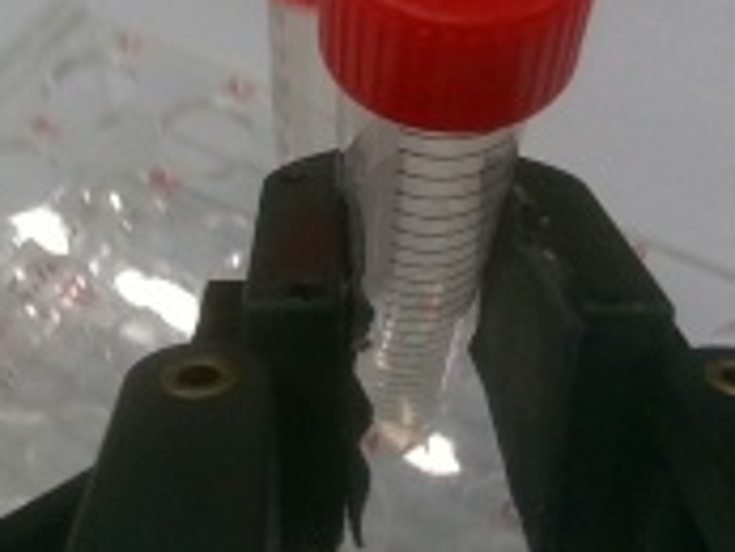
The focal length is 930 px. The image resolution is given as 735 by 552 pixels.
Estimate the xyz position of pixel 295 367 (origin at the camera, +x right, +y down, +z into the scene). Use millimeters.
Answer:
(-6, 7, 76)

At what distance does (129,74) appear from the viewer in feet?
0.846

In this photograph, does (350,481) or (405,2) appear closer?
(405,2)

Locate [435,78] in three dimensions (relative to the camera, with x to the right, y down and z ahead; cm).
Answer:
(0.4, -1.2, 5.5)

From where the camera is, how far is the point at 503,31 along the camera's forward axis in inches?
2.06

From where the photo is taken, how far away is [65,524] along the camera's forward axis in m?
0.069

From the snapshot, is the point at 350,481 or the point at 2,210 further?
the point at 2,210

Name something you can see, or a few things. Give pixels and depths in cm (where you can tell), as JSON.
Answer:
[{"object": "clear plastic rack", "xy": [2, 295]}, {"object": "red-capped tube", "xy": [443, 104], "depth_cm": 5.7}]

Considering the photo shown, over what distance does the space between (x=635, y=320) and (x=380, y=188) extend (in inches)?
0.89

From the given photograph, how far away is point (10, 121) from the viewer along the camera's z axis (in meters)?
0.246

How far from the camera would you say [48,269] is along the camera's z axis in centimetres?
22.2

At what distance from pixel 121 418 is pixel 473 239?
3.4 centimetres

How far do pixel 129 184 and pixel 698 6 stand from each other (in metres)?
0.183

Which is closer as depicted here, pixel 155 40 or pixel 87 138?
pixel 87 138

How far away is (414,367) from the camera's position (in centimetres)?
10.1

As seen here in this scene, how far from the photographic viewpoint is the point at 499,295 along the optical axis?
90 millimetres

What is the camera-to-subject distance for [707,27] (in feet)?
0.921

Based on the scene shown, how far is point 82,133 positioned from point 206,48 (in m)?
0.046
